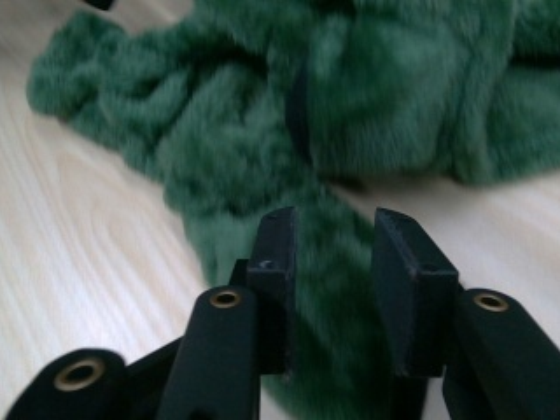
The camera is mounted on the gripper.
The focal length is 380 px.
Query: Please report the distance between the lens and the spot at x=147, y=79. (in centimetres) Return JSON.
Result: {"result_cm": 17.8}
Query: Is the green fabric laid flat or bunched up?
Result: The green fabric is bunched up.
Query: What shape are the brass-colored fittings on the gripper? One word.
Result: Round
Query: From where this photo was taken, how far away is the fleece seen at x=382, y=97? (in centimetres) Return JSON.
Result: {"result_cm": 13.0}
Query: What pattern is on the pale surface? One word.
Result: Woodgrain
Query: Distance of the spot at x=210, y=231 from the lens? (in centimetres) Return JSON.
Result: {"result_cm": 11.9}
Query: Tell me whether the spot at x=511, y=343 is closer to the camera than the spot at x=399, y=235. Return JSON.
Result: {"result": true}
